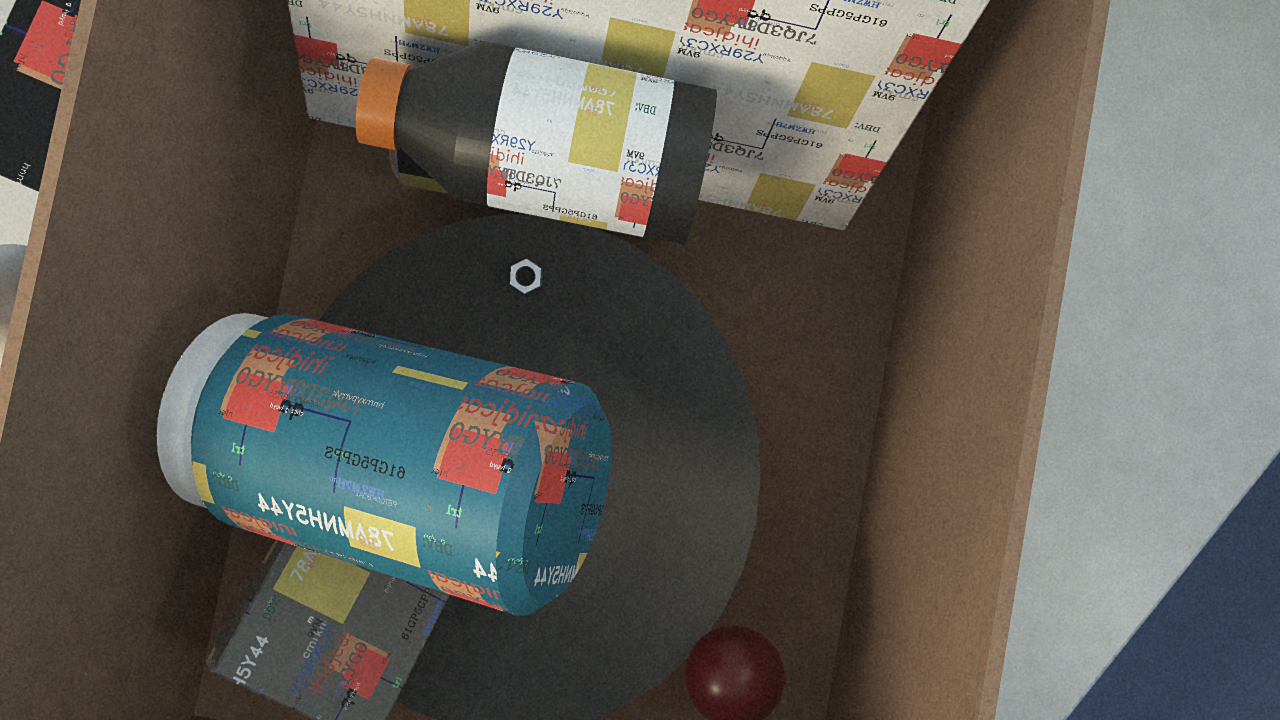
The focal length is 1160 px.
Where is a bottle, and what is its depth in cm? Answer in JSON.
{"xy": [547, 135], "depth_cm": 38.2}
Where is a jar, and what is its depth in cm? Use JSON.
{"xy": [390, 455], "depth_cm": 36.5}
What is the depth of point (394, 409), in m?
0.370
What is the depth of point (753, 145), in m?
0.444
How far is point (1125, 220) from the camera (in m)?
0.563
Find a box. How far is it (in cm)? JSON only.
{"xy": [326, 635], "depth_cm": 44.9}
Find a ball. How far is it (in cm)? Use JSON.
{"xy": [734, 675], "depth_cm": 44.1}
